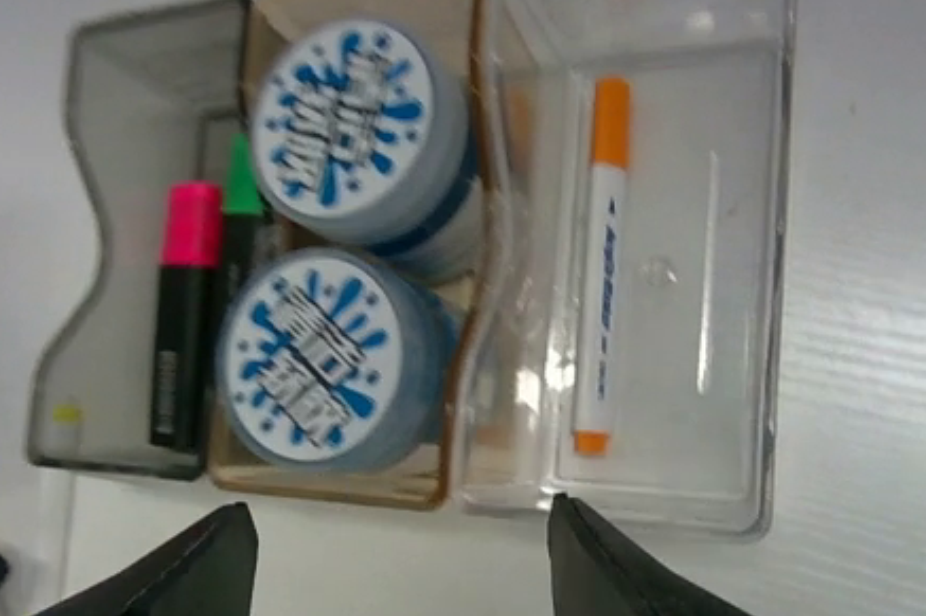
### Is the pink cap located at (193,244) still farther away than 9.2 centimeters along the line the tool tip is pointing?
yep

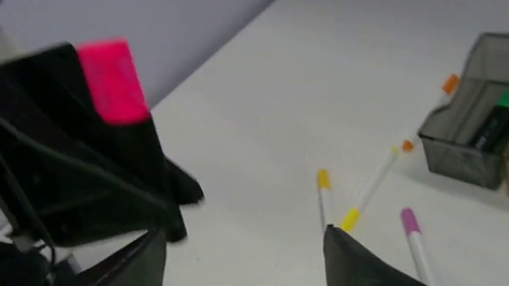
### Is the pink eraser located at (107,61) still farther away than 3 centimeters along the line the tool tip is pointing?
yep

